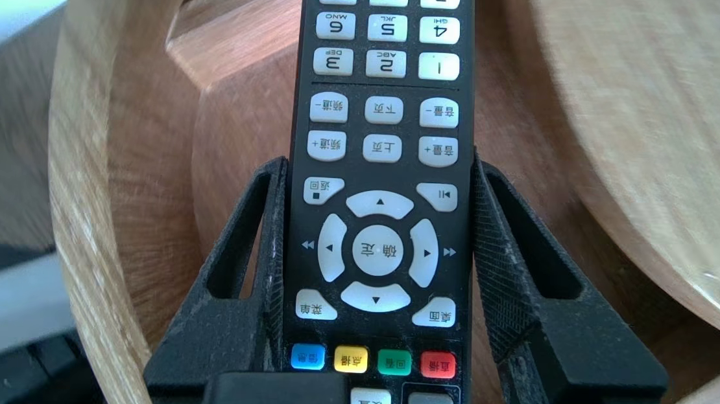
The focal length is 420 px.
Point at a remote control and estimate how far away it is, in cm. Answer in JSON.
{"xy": [379, 257], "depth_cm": 9.4}
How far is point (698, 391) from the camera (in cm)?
17.1
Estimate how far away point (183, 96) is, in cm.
23.3
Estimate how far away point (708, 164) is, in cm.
17.7
